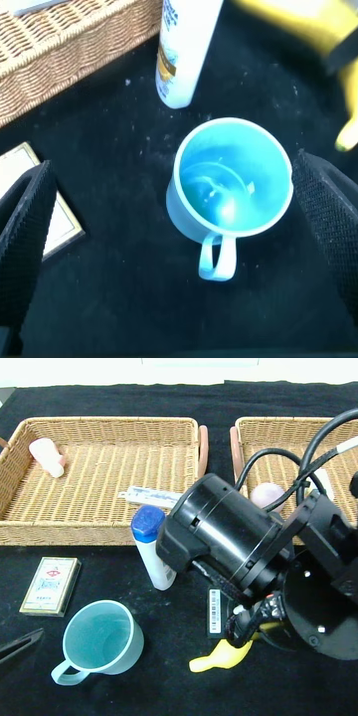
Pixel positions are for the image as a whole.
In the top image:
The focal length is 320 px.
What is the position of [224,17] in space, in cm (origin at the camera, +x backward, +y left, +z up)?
(-36.3, -5.0, 18.1)

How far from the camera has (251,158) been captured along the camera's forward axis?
24.3 cm

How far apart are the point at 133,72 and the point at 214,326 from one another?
252mm

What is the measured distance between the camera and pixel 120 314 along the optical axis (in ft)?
0.851

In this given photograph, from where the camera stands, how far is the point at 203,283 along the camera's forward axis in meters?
0.275

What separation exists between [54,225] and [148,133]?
123mm

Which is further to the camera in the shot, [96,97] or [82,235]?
[96,97]

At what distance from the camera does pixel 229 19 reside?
363 mm

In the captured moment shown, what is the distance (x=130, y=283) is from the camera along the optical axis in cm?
26.8

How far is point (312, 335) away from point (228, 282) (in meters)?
0.078

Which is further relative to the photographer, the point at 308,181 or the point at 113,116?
the point at 113,116

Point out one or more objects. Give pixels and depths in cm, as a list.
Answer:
- cup [231,184]: 28.2 cm

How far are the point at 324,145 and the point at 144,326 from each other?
241 millimetres

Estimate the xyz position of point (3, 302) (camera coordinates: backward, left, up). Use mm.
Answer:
(-69, 40, -28)

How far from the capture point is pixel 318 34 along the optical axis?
11.35 inches

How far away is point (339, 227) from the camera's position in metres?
0.096

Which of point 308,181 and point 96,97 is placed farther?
point 96,97

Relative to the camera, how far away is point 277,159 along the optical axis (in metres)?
0.221
